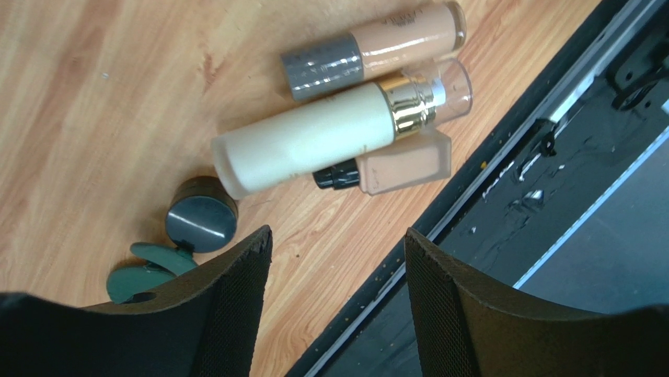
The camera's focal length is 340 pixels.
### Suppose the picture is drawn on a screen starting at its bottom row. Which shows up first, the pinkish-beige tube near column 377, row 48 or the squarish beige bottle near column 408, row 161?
the squarish beige bottle

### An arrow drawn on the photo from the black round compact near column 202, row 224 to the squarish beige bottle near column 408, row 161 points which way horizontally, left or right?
right

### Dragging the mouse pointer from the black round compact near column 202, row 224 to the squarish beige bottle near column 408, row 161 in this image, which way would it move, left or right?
right

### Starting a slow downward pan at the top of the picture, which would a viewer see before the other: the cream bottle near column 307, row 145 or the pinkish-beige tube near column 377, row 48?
the pinkish-beige tube

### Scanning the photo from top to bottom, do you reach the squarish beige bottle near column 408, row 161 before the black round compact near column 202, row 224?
yes

